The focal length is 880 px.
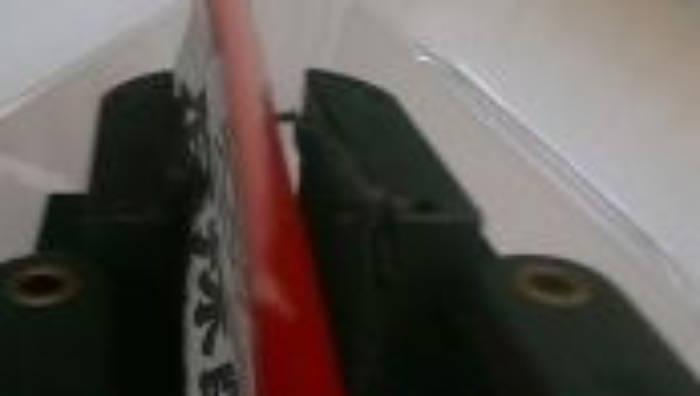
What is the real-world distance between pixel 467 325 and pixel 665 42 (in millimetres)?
224

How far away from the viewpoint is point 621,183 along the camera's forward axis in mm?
316

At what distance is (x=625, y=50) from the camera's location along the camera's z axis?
0.943 ft

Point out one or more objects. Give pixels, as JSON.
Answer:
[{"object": "clear plastic tub", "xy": [600, 70]}]

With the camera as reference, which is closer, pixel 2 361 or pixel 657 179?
pixel 2 361

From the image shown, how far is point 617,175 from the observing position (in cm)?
31.6

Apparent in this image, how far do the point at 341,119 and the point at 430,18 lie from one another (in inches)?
9.21

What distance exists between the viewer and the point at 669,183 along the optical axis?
303mm

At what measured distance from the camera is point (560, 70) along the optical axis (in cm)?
30.7

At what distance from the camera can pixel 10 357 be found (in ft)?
0.205

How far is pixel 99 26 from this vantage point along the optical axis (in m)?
0.317

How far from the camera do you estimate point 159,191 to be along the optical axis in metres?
0.083

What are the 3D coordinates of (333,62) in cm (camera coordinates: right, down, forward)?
(-0.6, -4.4, 28.5)

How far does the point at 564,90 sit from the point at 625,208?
4.4 cm

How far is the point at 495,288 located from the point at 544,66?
24.6cm

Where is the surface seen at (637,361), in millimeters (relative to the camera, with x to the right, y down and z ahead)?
(20, 11, 69)

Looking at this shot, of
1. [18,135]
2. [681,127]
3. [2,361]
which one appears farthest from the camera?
[681,127]
